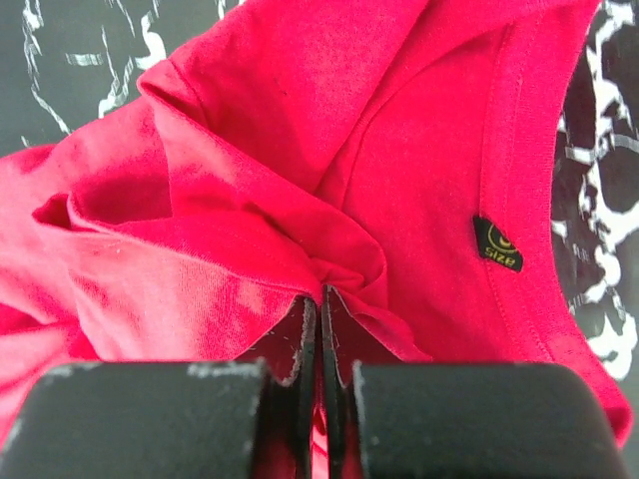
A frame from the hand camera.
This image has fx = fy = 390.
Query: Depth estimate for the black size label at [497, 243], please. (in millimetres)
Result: 139 millimeters
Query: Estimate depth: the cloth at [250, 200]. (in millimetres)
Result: 131 millimeters
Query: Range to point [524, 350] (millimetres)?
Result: 142 millimeters
